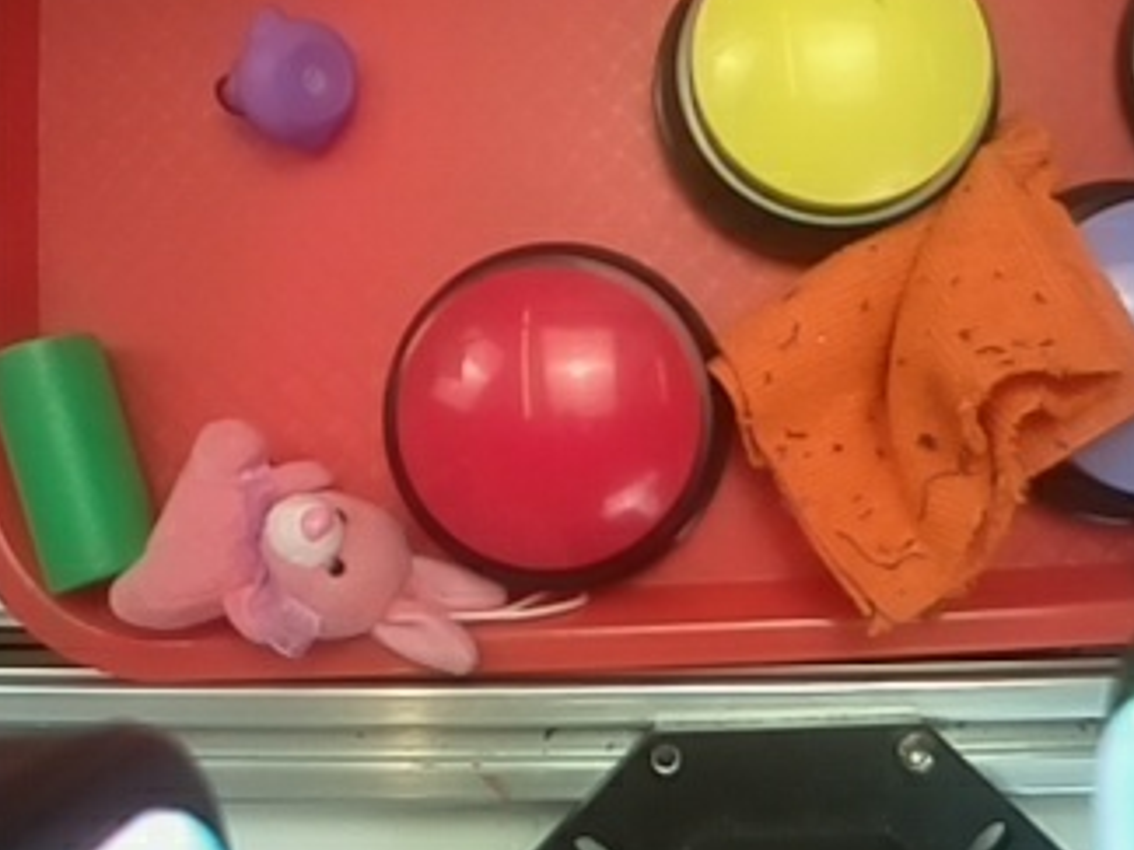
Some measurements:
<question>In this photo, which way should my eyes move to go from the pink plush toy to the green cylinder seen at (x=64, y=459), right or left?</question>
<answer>left</answer>
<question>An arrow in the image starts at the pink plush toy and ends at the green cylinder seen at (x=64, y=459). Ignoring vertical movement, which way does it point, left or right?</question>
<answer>left</answer>
